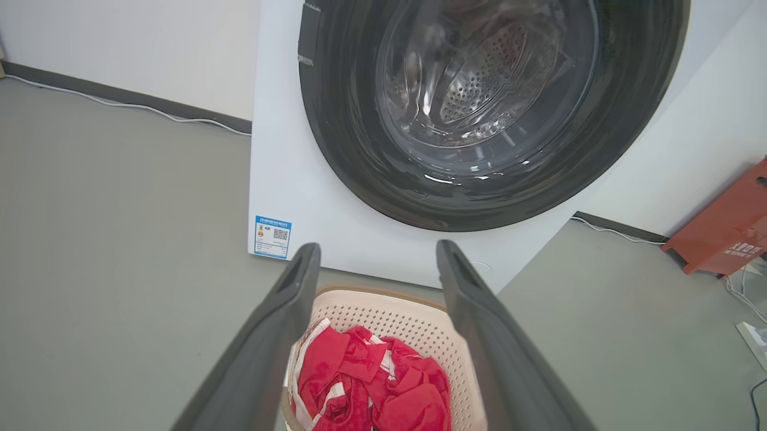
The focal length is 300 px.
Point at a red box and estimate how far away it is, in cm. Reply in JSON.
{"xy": [720, 241], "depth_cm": 135.4}
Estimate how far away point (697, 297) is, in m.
1.284
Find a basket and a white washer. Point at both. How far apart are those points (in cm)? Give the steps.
Basket: at (400, 316), depth ≈ 56.8 cm
White washer: at (307, 210), depth ≈ 56.7 cm
Offset across the image ≈ 26.9 cm
Depth offset = 56.8 − 56.7 = 0.1 cm
Total distance = √(offset across the image² + depth offset²) = √(26.9² + 0.1²) = 26.9 cm
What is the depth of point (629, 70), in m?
0.397
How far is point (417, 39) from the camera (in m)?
0.416
